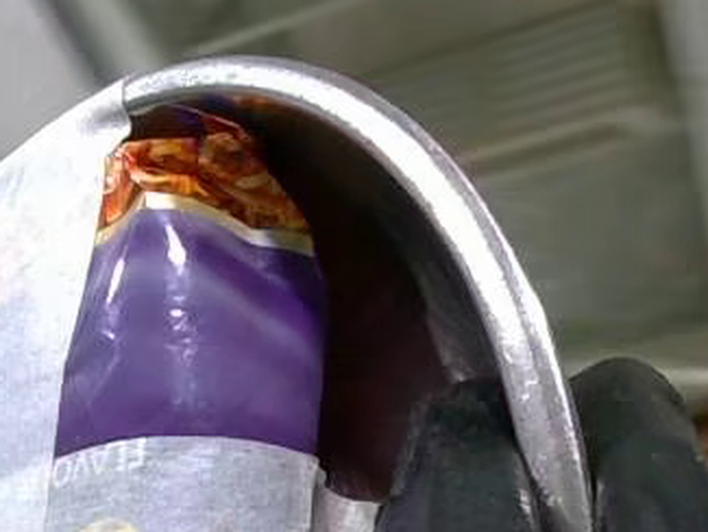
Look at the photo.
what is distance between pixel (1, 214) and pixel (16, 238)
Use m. Close to 0.010m.
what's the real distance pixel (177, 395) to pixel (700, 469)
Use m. 0.058m or so.
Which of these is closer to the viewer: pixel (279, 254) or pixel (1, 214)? Going with pixel (279, 254).
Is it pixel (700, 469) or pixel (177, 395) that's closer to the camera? Should be pixel (700, 469).
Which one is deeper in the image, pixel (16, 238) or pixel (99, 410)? Pixel (16, 238) lies farther out.
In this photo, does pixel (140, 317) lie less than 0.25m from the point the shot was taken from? Yep
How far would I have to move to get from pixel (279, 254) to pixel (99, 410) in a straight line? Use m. It's about 0.029m.
